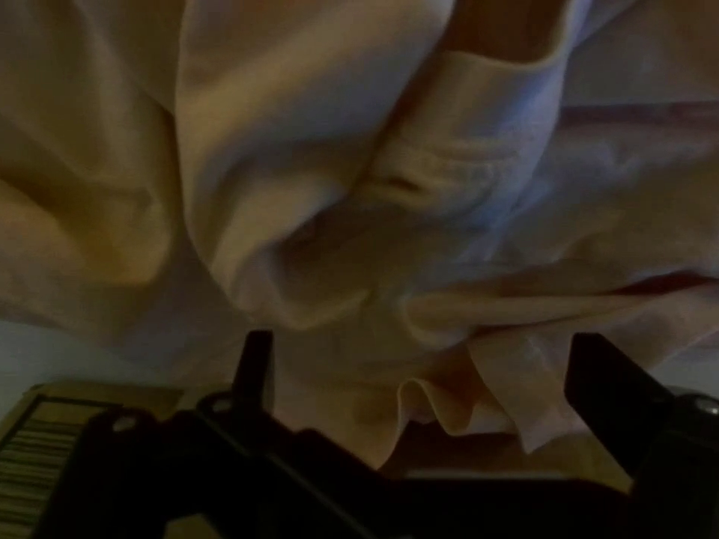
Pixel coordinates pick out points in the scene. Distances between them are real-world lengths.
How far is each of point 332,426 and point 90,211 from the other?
0.116 m

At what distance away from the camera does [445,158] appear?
121 millimetres

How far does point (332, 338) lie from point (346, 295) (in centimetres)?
4.1

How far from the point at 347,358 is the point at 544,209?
8.4cm

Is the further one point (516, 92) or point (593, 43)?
point (593, 43)

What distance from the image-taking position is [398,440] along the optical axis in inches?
8.56

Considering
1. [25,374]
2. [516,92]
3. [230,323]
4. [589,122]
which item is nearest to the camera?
[516,92]

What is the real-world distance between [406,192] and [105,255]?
101 mm

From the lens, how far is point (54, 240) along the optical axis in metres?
0.164

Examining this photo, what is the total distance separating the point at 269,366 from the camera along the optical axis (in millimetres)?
135

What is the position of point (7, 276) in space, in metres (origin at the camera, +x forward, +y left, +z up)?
(0.177, 0.119, -0.002)

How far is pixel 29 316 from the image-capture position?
189 mm

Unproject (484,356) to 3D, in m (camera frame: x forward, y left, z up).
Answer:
(0.187, -0.041, -0.029)

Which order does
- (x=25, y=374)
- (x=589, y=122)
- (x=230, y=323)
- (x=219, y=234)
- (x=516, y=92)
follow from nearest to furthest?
(x=516, y=92) → (x=219, y=234) → (x=589, y=122) → (x=230, y=323) → (x=25, y=374)

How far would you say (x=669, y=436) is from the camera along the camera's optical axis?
0.332 feet

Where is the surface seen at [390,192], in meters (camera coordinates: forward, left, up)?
(0.129, -0.007, 0.018)

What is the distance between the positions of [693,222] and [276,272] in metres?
0.117

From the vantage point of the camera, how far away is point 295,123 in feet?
0.373

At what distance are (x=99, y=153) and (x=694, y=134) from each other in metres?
0.165

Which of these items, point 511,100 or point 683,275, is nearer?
point 511,100

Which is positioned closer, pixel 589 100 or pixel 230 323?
pixel 589 100

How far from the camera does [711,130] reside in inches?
6.05

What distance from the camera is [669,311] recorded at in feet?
0.569
